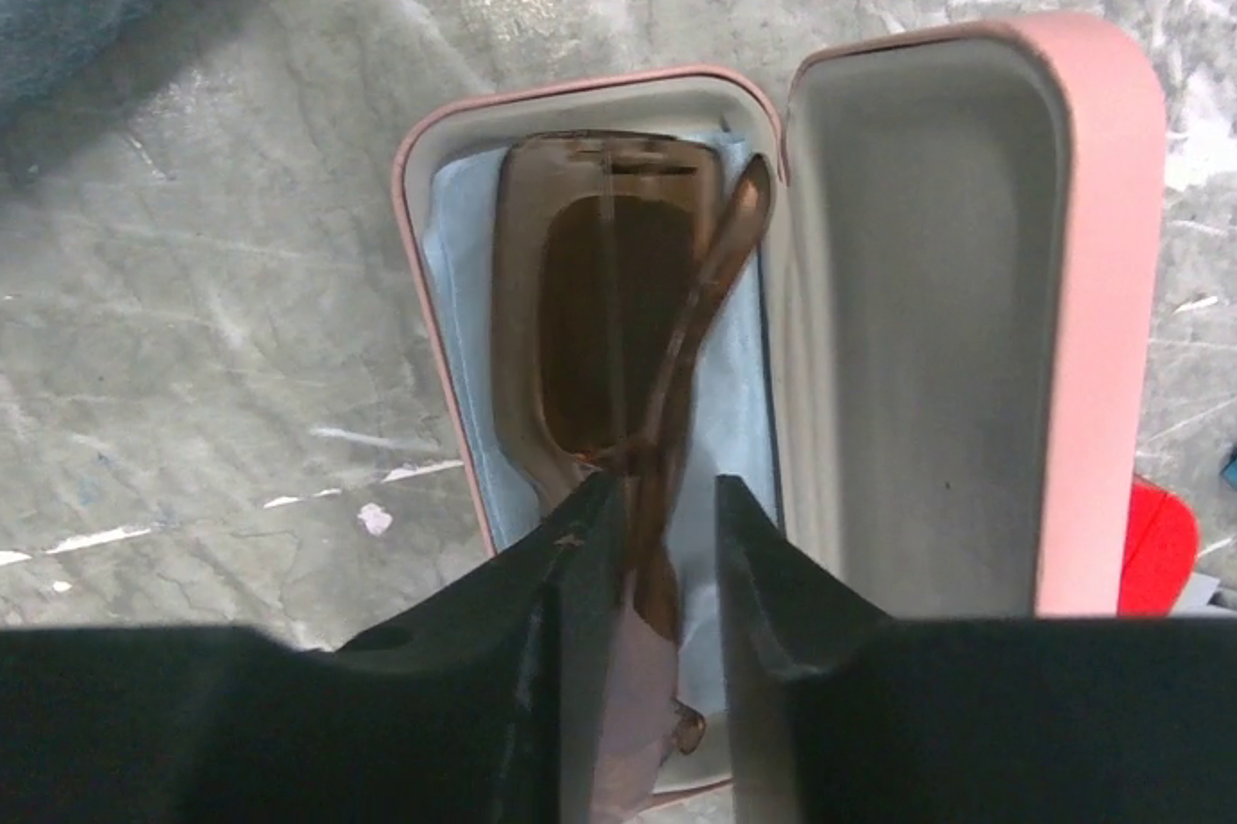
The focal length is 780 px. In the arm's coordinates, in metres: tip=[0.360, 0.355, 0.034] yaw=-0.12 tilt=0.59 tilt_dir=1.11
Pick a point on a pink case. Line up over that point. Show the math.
Pink case: pixel (965, 149)
Where the gripper would land: (659, 483)
Error right in the image ≈ 0.035 m
Error up in the image ≈ 0.062 m
Image right, in the arm's axes = (cos(yaw), sin(yaw)) = (cos(-0.12), sin(-0.12)) = (0.993, -0.120)
Image up, in the arm's axes = (-sin(yaw), cos(yaw)) = (0.120, 0.993)
Move = error right × image right + error up × image up = 0.035 × (0.993, -0.120) + 0.062 × (0.120, 0.993) = (0.042, 0.057) m
New position = tip + move = (0.360, 0.355) + (0.042, 0.057) = (0.402, 0.412) m
Distance to move = √(0.042² + 0.057²) = 0.071 m
Lined up before moving (within 0.02 m)? 0.071 ≥ 0.02, so no
